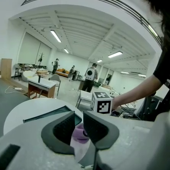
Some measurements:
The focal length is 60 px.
Question: Which is farther from the spot the photo was taken from, the point at x=47, y=62 or the cloth @ x=80, y=132?
Answer: The point at x=47, y=62

Question: So how far away from us is the point at x=108, y=70 in this picture?
Answer: About 4.86 metres

Question: In this picture, how far from the camera is the point at x=53, y=75?
Answer: About 2.21 metres

Question: distance camera the point at x=64, y=42
Answer: About 3.36 metres

Question: Of the point at x=112, y=75 and the point at x=66, y=36, which sits deeper in the scene?
Answer: The point at x=112, y=75

